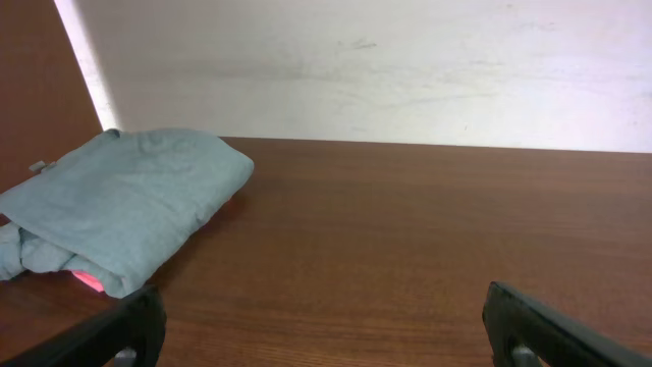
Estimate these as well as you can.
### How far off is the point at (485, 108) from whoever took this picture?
approximately 55.9 centimeters

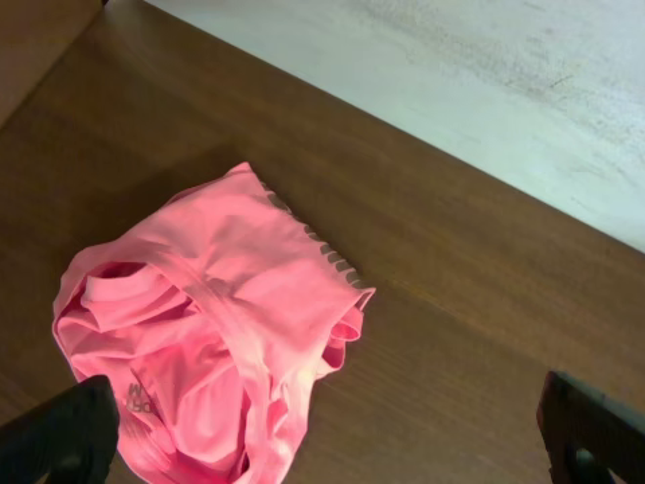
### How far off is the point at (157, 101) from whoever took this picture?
approximately 42.5 centimeters

